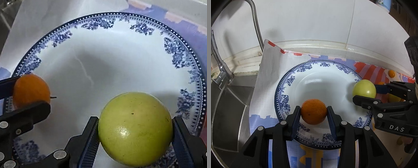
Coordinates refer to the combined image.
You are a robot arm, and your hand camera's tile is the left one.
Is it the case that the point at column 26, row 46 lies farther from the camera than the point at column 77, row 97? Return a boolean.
True
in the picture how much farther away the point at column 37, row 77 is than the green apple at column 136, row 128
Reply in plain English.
74 mm, approximately.
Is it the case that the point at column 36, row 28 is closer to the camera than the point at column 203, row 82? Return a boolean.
False
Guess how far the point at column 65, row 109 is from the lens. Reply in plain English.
The point at column 65, row 109 sits about 179 mm away.
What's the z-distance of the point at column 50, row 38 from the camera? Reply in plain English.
Close to 228 mm.
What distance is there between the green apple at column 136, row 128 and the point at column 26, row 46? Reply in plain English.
Just about 220 mm.
